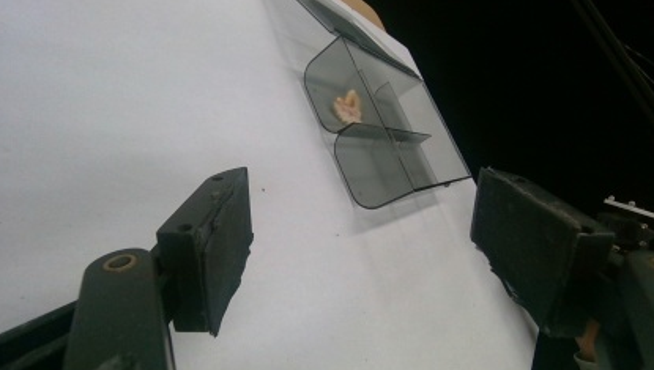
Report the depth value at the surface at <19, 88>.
4.5 inches
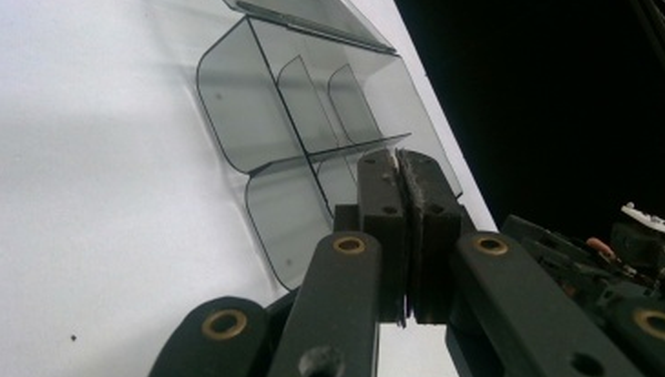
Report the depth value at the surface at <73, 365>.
4.6 inches
